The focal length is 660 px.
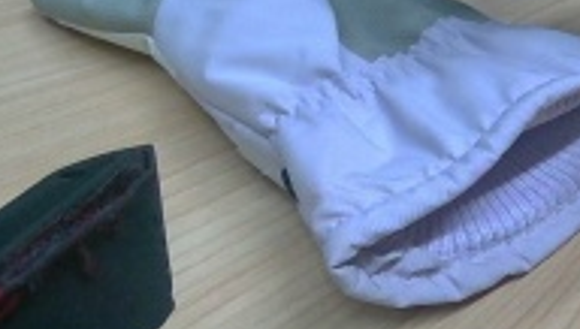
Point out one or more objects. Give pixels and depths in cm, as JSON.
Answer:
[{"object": "grey palm", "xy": [385, 1], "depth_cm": 21.9}]

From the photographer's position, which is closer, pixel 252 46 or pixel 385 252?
pixel 385 252

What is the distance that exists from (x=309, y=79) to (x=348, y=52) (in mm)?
18

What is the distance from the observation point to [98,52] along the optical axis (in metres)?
0.275

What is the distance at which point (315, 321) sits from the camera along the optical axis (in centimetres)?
15.9

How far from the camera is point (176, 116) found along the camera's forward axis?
0.234 m

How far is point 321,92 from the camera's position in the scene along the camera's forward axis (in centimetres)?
17.6

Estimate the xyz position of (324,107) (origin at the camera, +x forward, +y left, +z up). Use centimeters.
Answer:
(17.1, -0.9, 1.5)

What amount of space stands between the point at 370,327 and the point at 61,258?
0.096m

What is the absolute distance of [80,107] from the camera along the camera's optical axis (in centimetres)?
24.5

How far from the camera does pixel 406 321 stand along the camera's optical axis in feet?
0.508

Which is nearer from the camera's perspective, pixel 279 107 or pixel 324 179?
pixel 324 179

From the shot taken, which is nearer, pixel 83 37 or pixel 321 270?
pixel 321 270

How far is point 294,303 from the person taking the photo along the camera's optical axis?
164 mm

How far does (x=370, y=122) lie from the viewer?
16.6 centimetres

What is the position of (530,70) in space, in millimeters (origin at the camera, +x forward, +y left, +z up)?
(161, -62, 24)

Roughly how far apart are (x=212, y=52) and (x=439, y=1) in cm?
7.9

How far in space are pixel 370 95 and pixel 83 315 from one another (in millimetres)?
112
